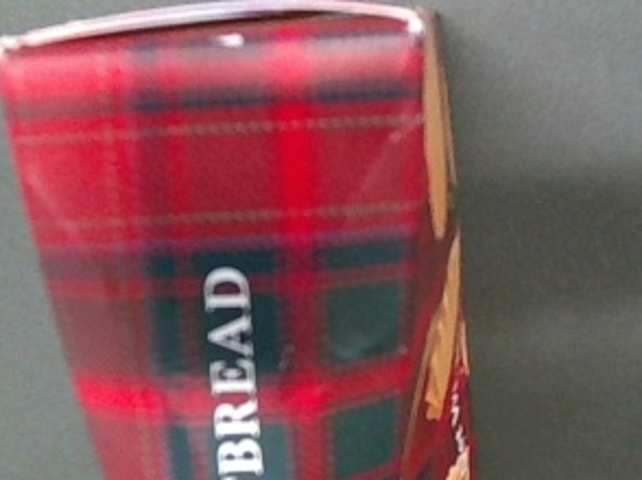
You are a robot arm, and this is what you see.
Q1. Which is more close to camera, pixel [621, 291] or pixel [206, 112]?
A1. pixel [206, 112]

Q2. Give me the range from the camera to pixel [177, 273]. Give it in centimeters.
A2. about 7.3 cm

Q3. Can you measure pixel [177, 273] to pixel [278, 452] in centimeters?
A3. about 1.9 cm

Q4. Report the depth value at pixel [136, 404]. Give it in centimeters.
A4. about 7.8 cm

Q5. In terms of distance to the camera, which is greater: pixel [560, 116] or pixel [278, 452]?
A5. pixel [560, 116]

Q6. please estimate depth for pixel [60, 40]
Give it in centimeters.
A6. about 7.5 cm

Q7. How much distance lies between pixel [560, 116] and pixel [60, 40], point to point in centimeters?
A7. about 12.6 cm

